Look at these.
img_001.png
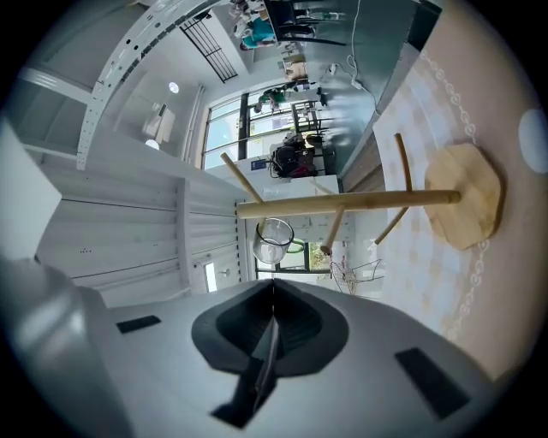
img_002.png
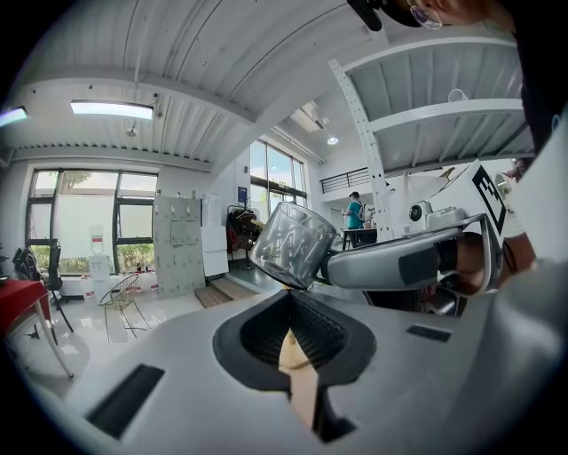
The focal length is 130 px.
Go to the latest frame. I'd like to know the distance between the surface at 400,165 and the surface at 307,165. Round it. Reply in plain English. The surface at 400,165 and the surface at 307,165 sit about 6.3 meters from each other.
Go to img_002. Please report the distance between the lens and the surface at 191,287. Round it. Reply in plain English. As far as I can tell, the surface at 191,287 is 2.1 meters from the camera.
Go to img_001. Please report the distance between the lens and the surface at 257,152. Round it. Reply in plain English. The depth of the surface at 257,152 is 3.9 meters.
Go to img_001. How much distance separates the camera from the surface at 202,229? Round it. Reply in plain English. In camera coordinates, the surface at 202,229 has a depth of 2.3 meters.
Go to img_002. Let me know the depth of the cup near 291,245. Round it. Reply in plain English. The photo places the cup near 291,245 at a depth of 0.1 meters.
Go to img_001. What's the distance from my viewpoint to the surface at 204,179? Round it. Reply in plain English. Looking through the camera, the surface at 204,179 is about 2.1 meters away.
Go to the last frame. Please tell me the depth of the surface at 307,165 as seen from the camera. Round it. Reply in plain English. Measured from the camera, the surface at 307,165 is 6.5 meters away.
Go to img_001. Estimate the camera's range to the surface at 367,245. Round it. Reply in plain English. The surface at 367,245 lies at roughly 1.8 meters from the camera.
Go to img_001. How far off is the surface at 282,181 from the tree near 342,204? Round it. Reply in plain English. The straight-line distance between the tree near 342,204 and the surface at 282,181 is 3.3 meters.
